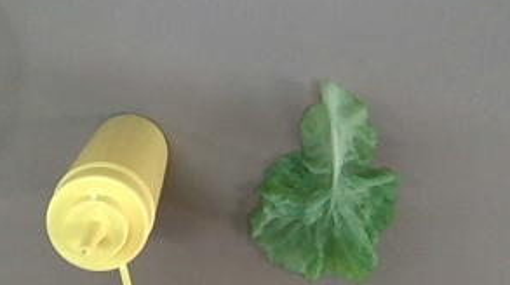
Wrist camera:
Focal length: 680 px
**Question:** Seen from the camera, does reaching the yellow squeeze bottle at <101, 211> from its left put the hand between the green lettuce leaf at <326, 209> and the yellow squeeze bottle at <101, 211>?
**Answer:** no

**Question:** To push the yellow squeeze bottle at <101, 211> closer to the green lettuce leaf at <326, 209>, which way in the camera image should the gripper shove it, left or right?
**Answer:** right

